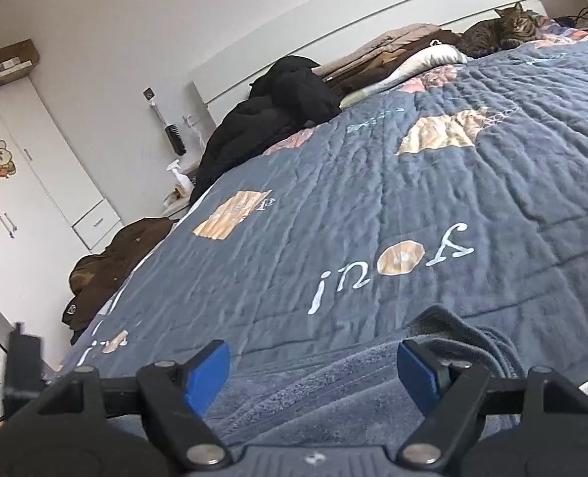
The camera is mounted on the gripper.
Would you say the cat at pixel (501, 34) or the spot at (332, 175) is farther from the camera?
the cat at pixel (501, 34)
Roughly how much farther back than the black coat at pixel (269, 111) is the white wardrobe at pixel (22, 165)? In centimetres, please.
44 centimetres
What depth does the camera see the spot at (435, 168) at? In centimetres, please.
56 centimetres
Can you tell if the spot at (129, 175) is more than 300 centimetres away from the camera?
no
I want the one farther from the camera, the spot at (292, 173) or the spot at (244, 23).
the spot at (244, 23)
